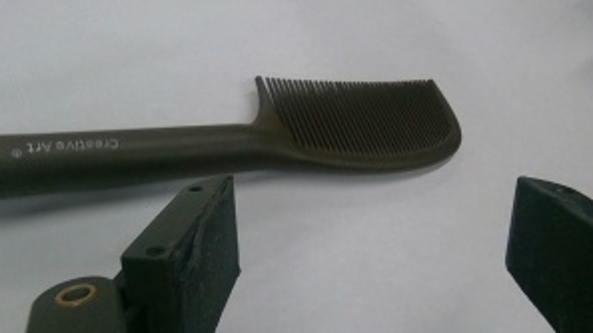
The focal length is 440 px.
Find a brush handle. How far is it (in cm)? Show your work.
Location: (12, 164)
Endpoints: (88, 133), (92, 189)
Apparent size = √((92 − 88)² + (189 − 133)²) = 56 px
Real size ≈ 1.7 cm
Distance from the camera = focal length × real size / apparent size = 440 × 1.7 / 56 = 13.4 cm
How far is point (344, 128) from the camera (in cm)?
19.4
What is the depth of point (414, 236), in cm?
19.1
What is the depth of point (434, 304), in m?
0.180
